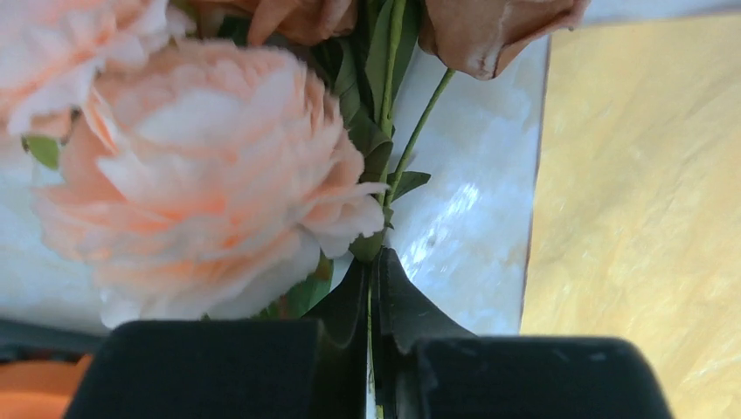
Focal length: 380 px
For my lab report, what is the width of the pale pink bloom at <209, 194>? Tell me briefly.
Answer: 2.7 in, roughly.
Tell me how far into the scene the pale pink bloom at <209, 194> sits, measured from the camera. Tell me briefly.
Answer: Maybe 3.2 in.
